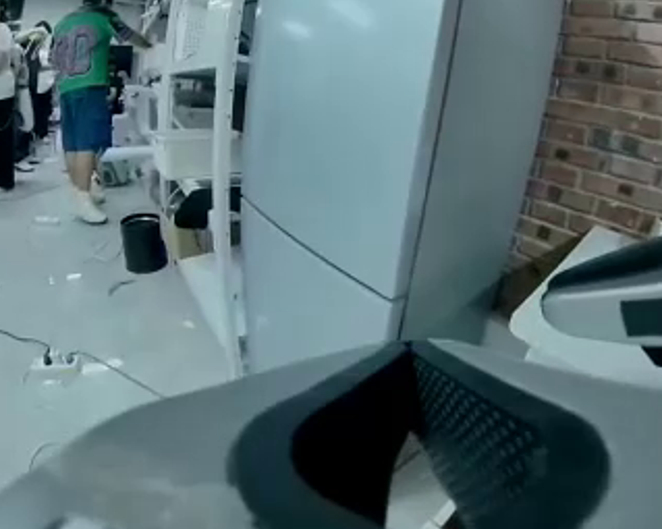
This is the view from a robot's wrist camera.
Question: Depth estimate for the spot at pixel (x=129, y=117), please.
Options: 1407 mm | 842 mm | 2350 mm | 3926 mm
Answer: 2350 mm

Question: Please determine how far apart the spot at pixel (x=129, y=117) and the spot at pixel (x=472, y=301) are.
Options: 1532 mm | 2935 mm | 417 mm | 799 mm
Answer: 2935 mm

Question: At what distance from the camera does the spot at pixel (x=472, y=301) appear?
Options: 1106 mm | 724 mm | 1690 mm | 474 mm
Answer: 724 mm

Question: Check whether the spot at pixel (x=162, y=372) lies at a greater depth than the spot at pixel (x=609, y=146).
Options: No | Yes
Answer: Yes

Question: What's the distance to the spot at pixel (x=470, y=23) from the camera position?
Options: 299 mm | 525 mm | 170 mm
Answer: 299 mm

Question: dist the spot at pixel (x=609, y=146) to the spot at pixel (x=162, y=372)?
Options: 1533 mm | 2500 mm
Answer: 1533 mm

